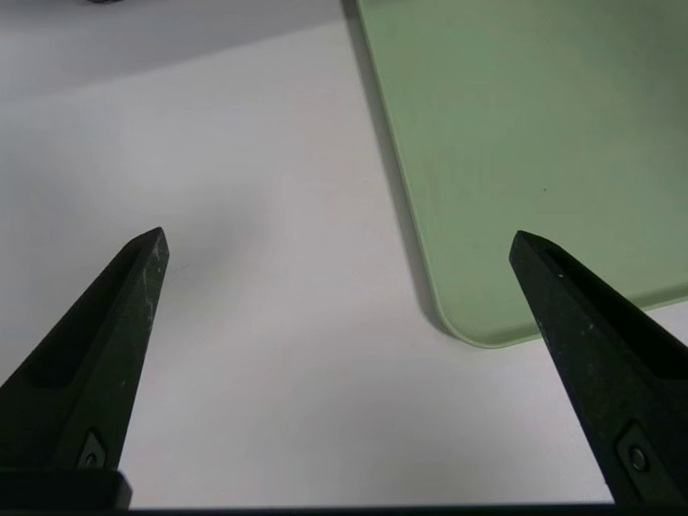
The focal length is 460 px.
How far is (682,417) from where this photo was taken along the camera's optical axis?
0.233ft

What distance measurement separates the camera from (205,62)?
0.293m

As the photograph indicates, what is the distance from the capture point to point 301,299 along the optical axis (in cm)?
29.0

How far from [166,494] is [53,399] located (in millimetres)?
254

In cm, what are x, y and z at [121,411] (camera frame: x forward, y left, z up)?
(8.5, 4.3, -2.9)

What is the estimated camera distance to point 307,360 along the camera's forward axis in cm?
28.8

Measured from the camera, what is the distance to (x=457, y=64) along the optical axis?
30.5 cm

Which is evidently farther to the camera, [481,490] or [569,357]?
[481,490]

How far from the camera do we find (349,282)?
29.3 centimetres

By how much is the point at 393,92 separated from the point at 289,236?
11.3 centimetres

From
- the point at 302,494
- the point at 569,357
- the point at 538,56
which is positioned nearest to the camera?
the point at 569,357

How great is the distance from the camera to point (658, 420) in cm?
7.5

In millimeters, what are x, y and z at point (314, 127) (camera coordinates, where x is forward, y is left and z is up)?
(296, 19, 84)

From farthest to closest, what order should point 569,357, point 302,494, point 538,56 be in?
point 538,56 > point 302,494 > point 569,357

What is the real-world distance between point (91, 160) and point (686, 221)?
38.2 cm

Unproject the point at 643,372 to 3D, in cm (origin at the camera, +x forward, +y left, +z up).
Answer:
(8.0, -4.9, -1.9)

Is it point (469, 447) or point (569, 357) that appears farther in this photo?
point (469, 447)

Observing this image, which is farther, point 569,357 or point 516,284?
point 516,284

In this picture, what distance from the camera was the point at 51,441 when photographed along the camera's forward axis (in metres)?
0.059

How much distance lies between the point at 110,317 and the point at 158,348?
0.216 meters

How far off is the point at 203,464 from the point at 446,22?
321mm

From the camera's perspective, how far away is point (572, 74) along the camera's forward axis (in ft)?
1.020

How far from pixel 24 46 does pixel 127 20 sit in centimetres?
6.9
